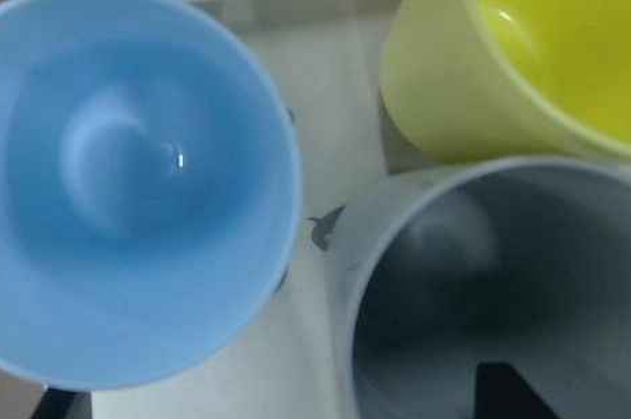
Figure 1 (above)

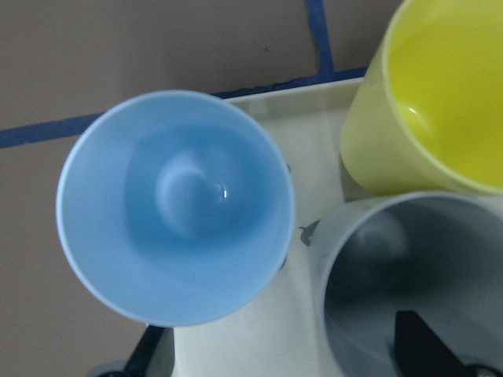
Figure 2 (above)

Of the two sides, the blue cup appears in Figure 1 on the left.
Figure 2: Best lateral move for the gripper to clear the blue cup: right.
